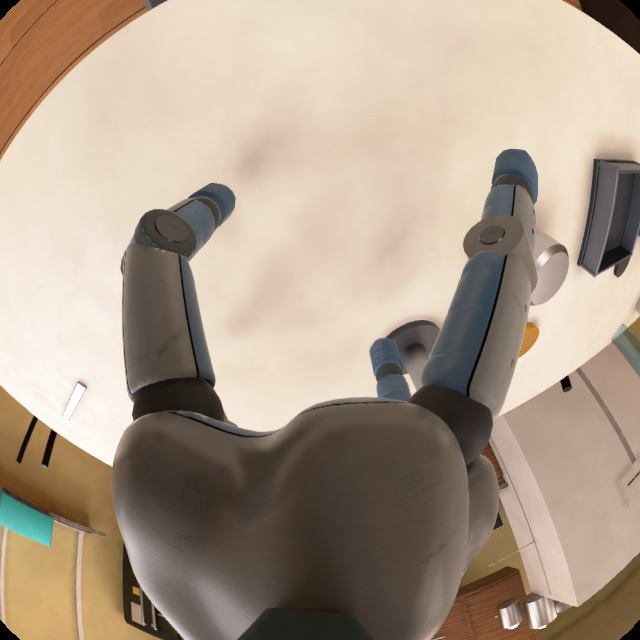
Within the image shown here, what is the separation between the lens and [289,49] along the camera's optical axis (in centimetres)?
9.6

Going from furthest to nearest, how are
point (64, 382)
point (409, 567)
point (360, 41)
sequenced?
point (64, 382)
point (360, 41)
point (409, 567)

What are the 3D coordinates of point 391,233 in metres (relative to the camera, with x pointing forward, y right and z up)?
(0.187, 0.054, 0.065)

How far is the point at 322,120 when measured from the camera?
13.0 cm

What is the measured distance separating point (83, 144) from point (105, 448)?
54.4 centimetres

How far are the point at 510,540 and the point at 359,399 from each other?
329.8 centimetres

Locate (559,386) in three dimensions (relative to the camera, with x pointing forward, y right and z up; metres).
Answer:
(1.178, 1.554, -0.432)

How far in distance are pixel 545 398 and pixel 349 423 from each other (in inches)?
73.91

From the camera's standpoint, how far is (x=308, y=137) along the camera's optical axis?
0.446 ft

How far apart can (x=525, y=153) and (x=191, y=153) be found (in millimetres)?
181

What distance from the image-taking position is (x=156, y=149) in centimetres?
12.1

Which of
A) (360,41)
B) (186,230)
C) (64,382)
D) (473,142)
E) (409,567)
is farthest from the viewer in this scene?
(64,382)

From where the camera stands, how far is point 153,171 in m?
0.130

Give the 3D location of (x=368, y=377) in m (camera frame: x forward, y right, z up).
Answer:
(0.299, 0.056, -0.067)

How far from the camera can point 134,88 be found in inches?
3.50

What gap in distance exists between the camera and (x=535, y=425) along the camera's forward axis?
1104mm

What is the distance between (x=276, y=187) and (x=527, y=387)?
2.007 ft

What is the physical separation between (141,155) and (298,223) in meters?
0.121

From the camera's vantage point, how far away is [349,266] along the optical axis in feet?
0.661

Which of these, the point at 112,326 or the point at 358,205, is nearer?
the point at 358,205

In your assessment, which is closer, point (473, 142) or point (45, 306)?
point (473, 142)

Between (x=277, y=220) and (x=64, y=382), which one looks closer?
(x=277, y=220)

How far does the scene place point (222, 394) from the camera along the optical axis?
0.283m
